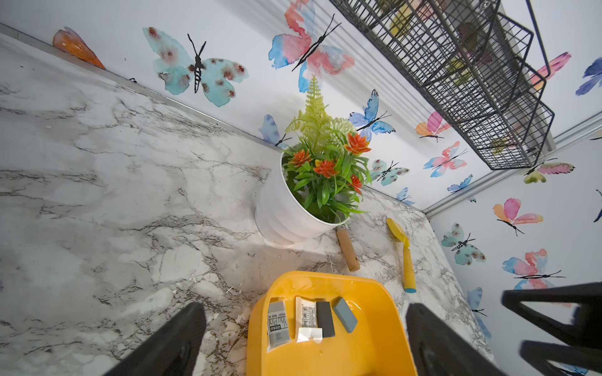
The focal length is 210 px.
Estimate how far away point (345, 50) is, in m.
0.380
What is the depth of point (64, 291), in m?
0.188
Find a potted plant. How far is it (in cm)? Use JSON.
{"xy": [310, 195], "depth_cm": 27.2}
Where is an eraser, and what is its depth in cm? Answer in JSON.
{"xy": [348, 319], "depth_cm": 33.9}
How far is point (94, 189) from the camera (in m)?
0.239
